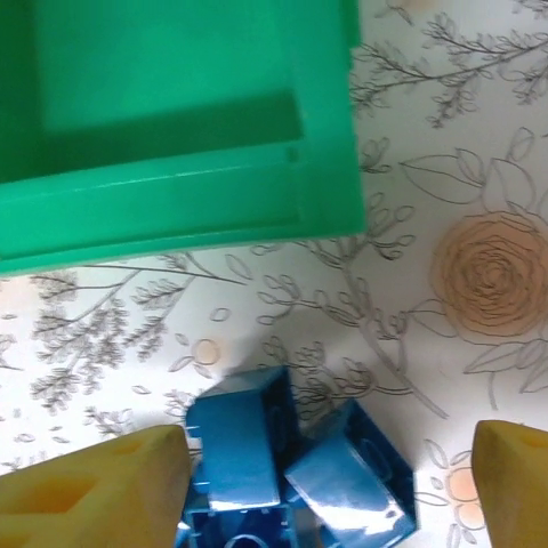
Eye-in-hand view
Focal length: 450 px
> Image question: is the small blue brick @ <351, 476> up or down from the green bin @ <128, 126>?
Down.
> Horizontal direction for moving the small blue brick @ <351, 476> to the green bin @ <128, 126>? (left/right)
Left.
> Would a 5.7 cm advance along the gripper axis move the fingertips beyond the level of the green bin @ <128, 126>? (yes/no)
No.
